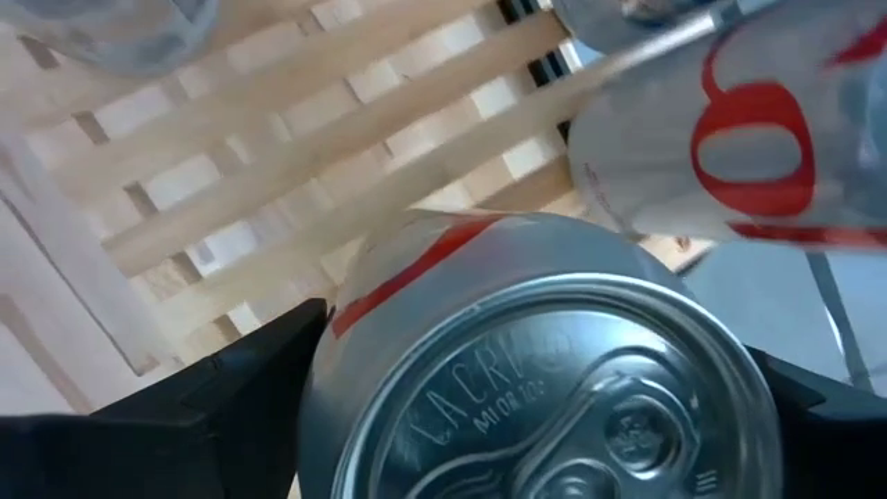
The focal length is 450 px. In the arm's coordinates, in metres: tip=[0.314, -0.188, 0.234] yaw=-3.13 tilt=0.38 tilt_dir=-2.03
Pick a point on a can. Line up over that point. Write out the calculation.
Can: pixel (528, 373)
Where the gripper would land: (484, 322)
Offset right in the picture ≈ -0.006 m, after correcting for the viewing angle (in raw pixels, the point is right of the landing spot)
Offset up in the picture ≈ 0.001 m
Picture right, in the arm's axes = (cos(yaw), sin(yaw)) = (cos(-3.13), sin(-3.13)) = (-1.000, -0.012)
Picture up, in the arm's axes = (-sin(yaw), cos(yaw)) = (0.012, -1.000)
Move = offset right × picture right + offset up × picture up = -0.006 × (-1.000, -0.012) + 0.001 × (0.012, -1.000) = (0.006, -0.001) m
Goal = tip + move = (0.314, -0.188) + (0.006, -0.001) = (0.320, -0.189) m
Length of the move = √(0.006² + (-0.001)²) = 0.006 m
Lined up to begin with (within 0.02 m)? 0.006 < 0.02, so yes
